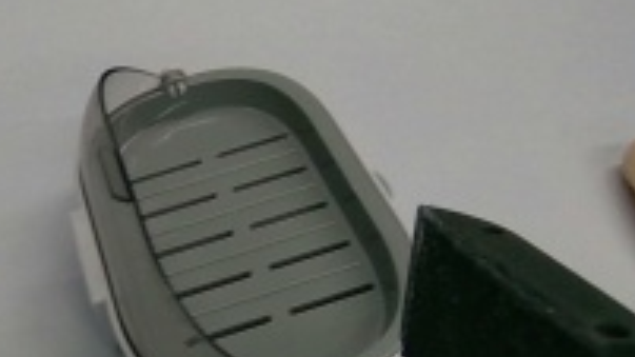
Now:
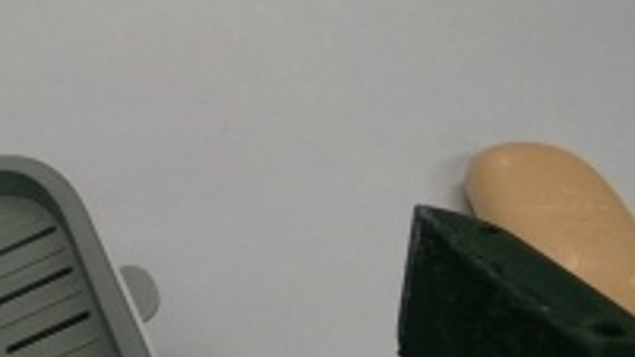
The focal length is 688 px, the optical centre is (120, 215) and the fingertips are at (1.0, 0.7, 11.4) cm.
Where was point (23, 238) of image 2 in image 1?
[257, 140]
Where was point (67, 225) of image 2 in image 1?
[310, 126]
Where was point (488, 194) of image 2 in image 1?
out of view
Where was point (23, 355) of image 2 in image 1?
[266, 231]
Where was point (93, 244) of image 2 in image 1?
[339, 141]
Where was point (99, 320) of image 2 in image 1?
[338, 208]
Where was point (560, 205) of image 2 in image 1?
out of view
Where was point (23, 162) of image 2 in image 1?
[259, 73]
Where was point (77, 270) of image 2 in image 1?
[312, 168]
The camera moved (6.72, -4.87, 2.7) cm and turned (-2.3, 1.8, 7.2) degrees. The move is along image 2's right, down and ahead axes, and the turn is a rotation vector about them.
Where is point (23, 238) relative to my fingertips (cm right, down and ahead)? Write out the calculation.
In image 1: (257, 140)
Lens distortion: small
With the camera's turn undone = (257, 140) rotated by (2.3, -1.8, -7.2) degrees = (223, 97)
Parallax in x = 223 - 23 = 200 px
Pixels from centre = 223 - 120 = 103 px
Depth = (focal length · move right - pixels from centre · move ahead) / parallax = (688 · 6.72 - 103 · 2.7) / 200 = (4623.36 - 278.1) / 200 = 4345.26 / 200 = 21.7 cm
Right of the camera = (x - centre x) · depth / focal length = (23 - 120) · 21.7 / 688 = -3.1 cm
Down from the camera = (y - centre y) · depth / focal length = (238 - 215) · 21.7 / 688 = 0.7 cm
From the fingertips = (right, down, depth) - fingertips = (-3.1, 0.7, 21.7) - (1.0, 0.7, 11.4) = (-4.1, 0.0, 10.3) cm
Between the fingers? no
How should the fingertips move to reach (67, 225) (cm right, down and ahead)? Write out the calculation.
In image 1: (310, 126)
Lens distortion: small
With the camera's turn undone = (310, 126) rotated by (2.3, -1.8, -7.2) degrees = (274, 77)
Parallax in x = 274 - 67 = 207 px
Pixels from centre = 274 - 120 = 154 px
Depth = (focal length · move right - pixels from centre · move ahead) / parallax = (688 · 6.72 - 154 · 2.7) / 207 = (4623.36 - 415.8) / 207 = 4207.56 / 207 = 20.3 cm
Right of the camera = (x - centre x) · depth / focal length = (67 - 120) · 20.3 / 688 = -1.6 cm
Down from the camera = (y - centre y) · depth / focal length = (225 - 215) · 20.3 / 688 = 0.3 cm
From the fingertips = (right, down, depth) - fingertips = (-1.6, 0.3, 20.3) - (1.0, 0.7, 11.4) = (-2.6, -0.4, 8.9) cm
Between the fingers? no
